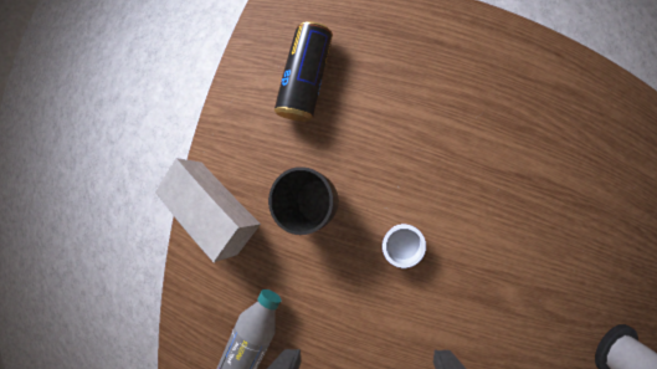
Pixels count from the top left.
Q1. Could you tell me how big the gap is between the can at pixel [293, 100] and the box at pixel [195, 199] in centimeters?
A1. 13 cm.

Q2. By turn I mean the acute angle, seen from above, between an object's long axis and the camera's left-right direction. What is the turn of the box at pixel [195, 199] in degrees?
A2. 42°.

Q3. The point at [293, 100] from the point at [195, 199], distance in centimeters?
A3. 18 cm.

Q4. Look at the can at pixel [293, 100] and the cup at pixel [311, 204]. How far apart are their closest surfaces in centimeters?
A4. 7 cm.

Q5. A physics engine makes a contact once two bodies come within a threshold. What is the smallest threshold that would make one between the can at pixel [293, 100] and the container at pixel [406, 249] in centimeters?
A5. 18 cm.

